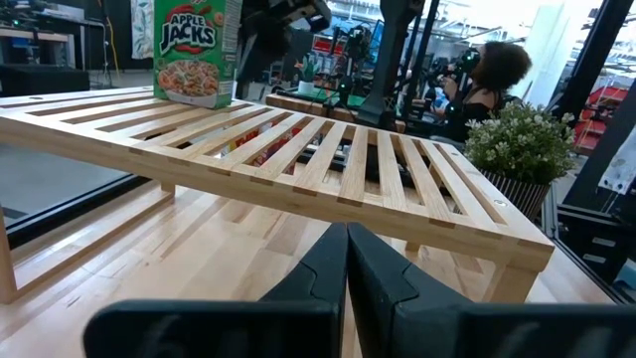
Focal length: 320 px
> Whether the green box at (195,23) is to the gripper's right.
No.
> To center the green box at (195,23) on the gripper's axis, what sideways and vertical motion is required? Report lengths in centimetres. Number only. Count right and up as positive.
-13.5, 9.5
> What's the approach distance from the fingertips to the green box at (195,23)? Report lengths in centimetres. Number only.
25.3
